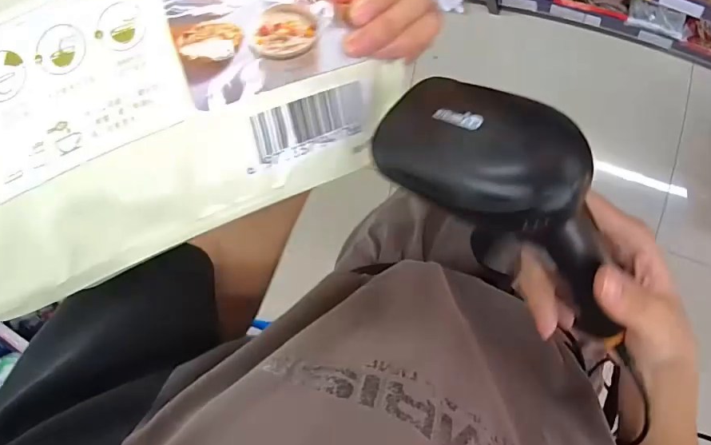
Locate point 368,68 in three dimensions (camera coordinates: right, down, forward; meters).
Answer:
(0.007, -0.081, 0.251)

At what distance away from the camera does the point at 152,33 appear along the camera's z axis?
187 millimetres

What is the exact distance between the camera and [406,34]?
0.806ft

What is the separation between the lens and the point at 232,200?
22.8cm

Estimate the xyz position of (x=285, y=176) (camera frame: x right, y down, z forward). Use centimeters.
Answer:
(-3.4, -2.3, 24.0)

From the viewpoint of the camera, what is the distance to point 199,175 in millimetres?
215

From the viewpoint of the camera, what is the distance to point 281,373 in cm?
20.4

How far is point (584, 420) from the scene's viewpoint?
29.3cm

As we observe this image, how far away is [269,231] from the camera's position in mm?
335

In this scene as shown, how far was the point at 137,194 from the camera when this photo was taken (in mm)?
201

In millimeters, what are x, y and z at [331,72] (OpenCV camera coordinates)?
(-12, -76, 241)

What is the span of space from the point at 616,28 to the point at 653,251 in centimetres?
112.1

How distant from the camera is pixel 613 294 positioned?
0.641 ft
